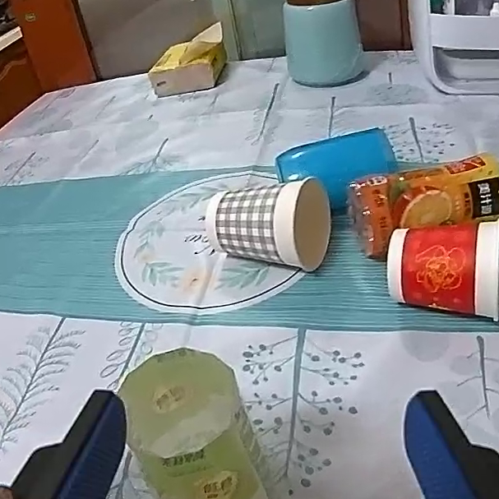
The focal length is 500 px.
Operator: If y grows downward from the top of the photo, does the red paper cup at (448, 268) have a smaller y than the blue cup at (347, 157)?
Robot: No.
Operator: Going from the bottom of the image toward the top, which do you get to later: the red paper cup at (448, 268) or the blue cup at (347, 157)?
Robot: The blue cup.
Operator: If my eyes are on the red paper cup at (448, 268) and I'm where the camera is, should I glance left or right to spot the blue cup at (347, 157)?
Robot: Left.
Operator: Suppose the picture is mirrored left-to-right. Is the blue cup at (347, 157) then to the left or right of the red paper cup at (448, 268)?
Robot: Right.
